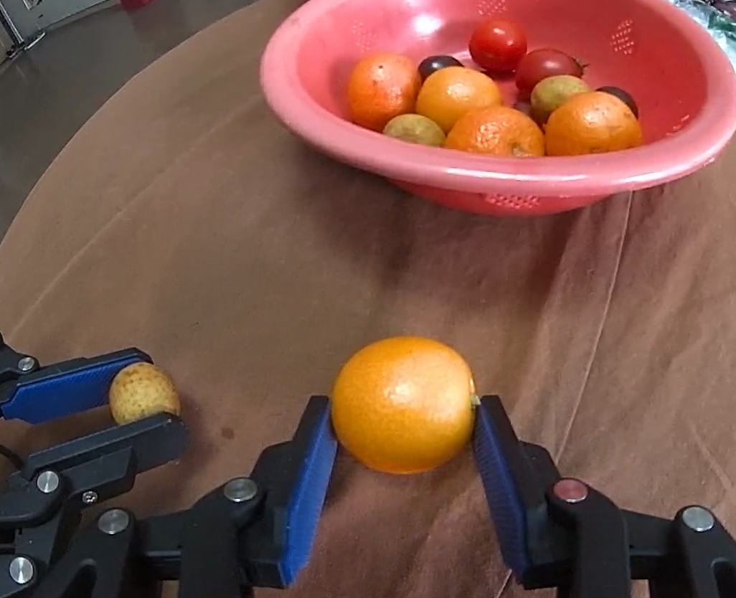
Operator: Check if the brown cloth at <725, 345> is closer to camera than the point at <248, 485>.
[A] Yes
[B] No
Robot: [B]
Operator: Would you say the point at <496, 548> or the red basket at <675, 36> is farther from the camera?
[A] the point at <496, 548>
[B] the red basket at <675, 36>
Robot: [B]
Operator: What's the distance from my viewpoint to the point at <541, 289>?
[A] 0.039 m
[B] 0.089 m
[C] 0.059 m
[D] 0.135 m
Robot: [D]
Operator: what is distance of the point at <211, 269> to the camera
[A] 0.169 m
[B] 0.348 m
Robot: [A]
Operator: Is it the point at <106, 472> or the point at <552, 491> that's closer to the camera?
[A] the point at <106, 472>
[B] the point at <552, 491>
Robot: [B]
Operator: Please tell me the depth of the point at <685, 459> as seen from the camera.
[A] 0.097 m
[B] 0.175 m
Robot: [A]
Operator: What's the straight distance from the point at <496, 548> over to the brown cloth at <725, 345>?
[A] 0.099 m
[B] 0.199 m
[C] 0.050 m
Robot: [A]
Operator: How far are the red basket at <675, 36> and the point at <106, 472> from each other?
[A] 0.416 m
[B] 0.259 m
Robot: [B]
